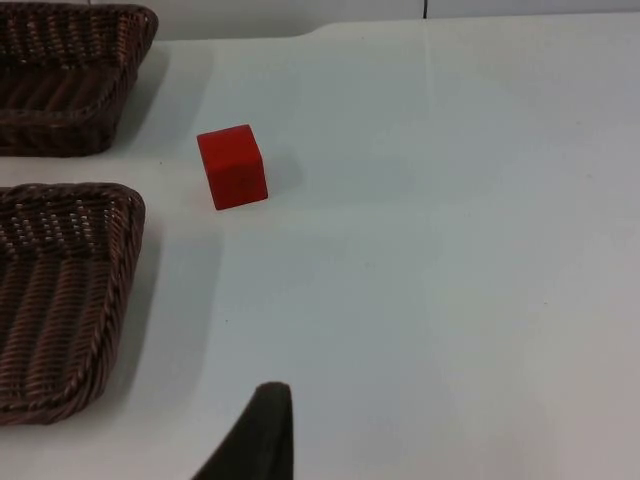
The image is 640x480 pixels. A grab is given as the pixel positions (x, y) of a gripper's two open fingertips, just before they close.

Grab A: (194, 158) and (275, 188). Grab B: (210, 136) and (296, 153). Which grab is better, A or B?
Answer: A

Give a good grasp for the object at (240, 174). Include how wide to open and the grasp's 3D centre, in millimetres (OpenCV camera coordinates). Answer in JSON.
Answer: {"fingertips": [[195, 181], [271, 163]], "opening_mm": 71, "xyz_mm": [-76, -77, 548]}

